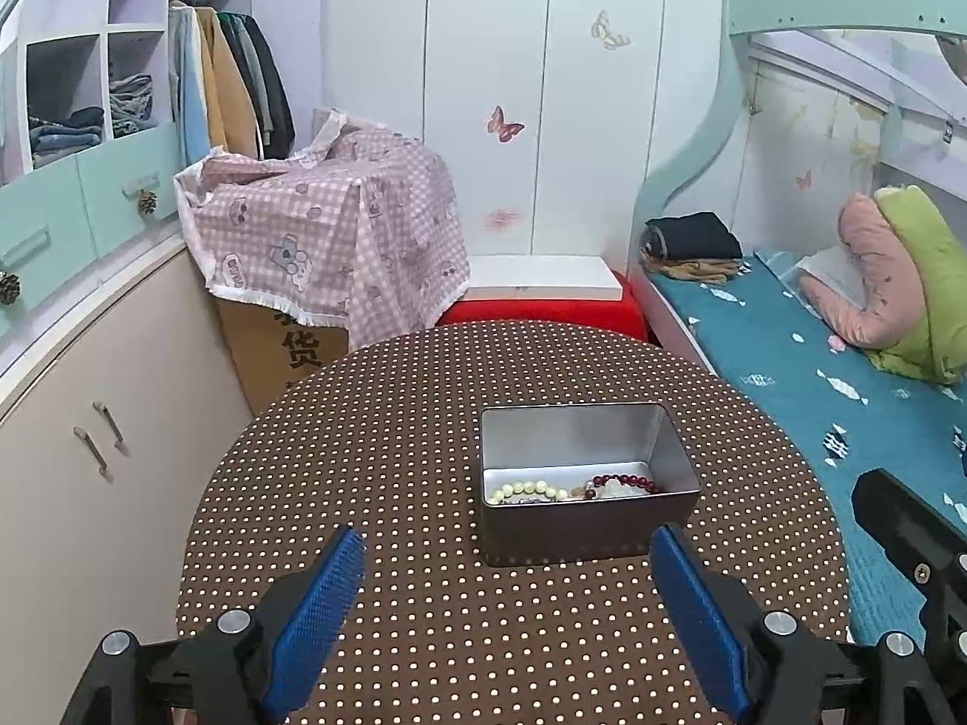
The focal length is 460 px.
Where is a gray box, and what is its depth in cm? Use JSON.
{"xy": [555, 445], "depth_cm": 36.9}
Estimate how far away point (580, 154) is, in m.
1.442
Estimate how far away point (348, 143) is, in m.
1.218
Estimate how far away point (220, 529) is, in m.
0.319
